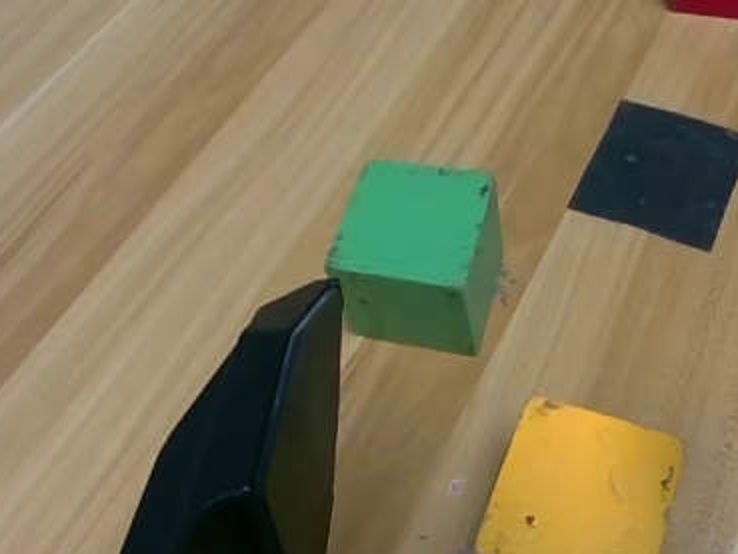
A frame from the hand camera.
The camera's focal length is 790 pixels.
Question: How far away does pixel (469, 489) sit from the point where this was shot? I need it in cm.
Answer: 21.7 cm

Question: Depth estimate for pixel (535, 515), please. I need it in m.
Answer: 0.174 m

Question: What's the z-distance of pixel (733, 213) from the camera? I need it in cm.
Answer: 24.9 cm

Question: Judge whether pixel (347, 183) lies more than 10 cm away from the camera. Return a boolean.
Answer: true

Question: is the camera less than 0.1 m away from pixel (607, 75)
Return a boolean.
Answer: false

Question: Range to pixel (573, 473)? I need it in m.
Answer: 0.177 m

